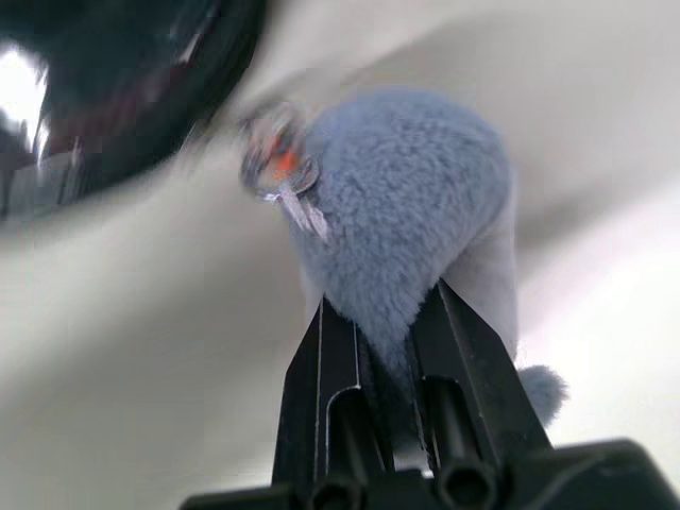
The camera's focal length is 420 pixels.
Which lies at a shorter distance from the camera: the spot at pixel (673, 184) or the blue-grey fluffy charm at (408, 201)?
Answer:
The nearer one is the blue-grey fluffy charm at (408, 201).
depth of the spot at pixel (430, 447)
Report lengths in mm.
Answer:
61 mm or so.
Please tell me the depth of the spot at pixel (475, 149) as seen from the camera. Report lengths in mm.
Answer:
76 mm.
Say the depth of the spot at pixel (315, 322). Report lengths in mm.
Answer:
That's 70 mm.
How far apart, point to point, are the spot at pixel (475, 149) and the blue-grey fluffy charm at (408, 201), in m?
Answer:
The distance is about 0.018 m.
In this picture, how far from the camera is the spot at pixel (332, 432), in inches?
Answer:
It's 2.4 in away.
